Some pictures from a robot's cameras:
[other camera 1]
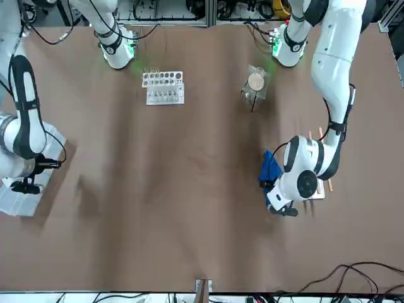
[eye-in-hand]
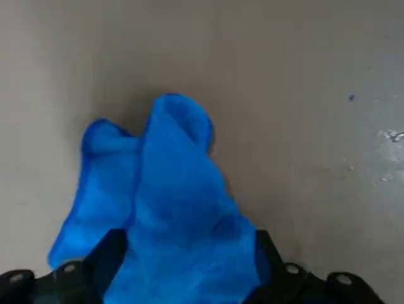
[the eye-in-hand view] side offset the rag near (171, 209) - Left 1.0 cm.
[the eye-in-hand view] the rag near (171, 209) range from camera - 14.4 cm.
